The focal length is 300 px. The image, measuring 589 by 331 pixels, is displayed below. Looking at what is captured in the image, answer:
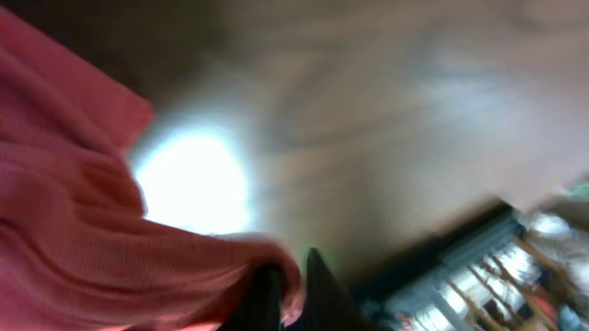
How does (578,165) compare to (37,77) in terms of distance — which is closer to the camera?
(37,77)

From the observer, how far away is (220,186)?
0.159 metres

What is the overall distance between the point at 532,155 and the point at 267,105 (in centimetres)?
28.8

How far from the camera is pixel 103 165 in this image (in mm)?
113

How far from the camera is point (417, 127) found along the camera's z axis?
7.90 inches

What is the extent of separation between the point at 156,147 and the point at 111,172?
25mm

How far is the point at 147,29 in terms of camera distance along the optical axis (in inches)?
4.41

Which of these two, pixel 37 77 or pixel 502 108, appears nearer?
pixel 37 77

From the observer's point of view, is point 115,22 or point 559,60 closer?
point 115,22

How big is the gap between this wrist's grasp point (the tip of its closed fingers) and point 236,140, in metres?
0.077

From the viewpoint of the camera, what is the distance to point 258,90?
14.2 cm

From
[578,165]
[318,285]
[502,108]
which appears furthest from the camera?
[578,165]

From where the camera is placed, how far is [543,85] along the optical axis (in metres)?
0.240

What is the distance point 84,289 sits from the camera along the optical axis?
93mm

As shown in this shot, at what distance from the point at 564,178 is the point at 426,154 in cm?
26.4

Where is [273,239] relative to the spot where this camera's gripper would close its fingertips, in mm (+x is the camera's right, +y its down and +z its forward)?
(-11, 14, 101)

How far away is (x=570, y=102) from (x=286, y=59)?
11.34 inches

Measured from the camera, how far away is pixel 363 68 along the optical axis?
0.160 metres

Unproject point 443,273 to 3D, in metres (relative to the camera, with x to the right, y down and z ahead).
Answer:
(0.137, 0.099, 0.268)

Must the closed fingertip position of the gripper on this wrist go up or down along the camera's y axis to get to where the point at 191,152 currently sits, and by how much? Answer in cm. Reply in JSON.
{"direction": "up", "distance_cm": 4.1}

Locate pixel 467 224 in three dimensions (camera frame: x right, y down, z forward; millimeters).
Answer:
(180, 62, 304)

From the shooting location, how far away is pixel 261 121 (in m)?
0.151

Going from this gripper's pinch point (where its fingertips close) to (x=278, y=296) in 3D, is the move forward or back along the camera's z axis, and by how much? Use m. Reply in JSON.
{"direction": "back", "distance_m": 0.023}

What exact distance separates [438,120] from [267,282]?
18.4cm

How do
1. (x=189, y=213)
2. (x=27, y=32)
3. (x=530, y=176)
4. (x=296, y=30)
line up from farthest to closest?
(x=530, y=176)
(x=189, y=213)
(x=296, y=30)
(x=27, y=32)

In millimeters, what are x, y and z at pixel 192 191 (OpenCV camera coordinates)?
(-51, 14, 153)

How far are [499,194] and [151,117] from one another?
1.072ft
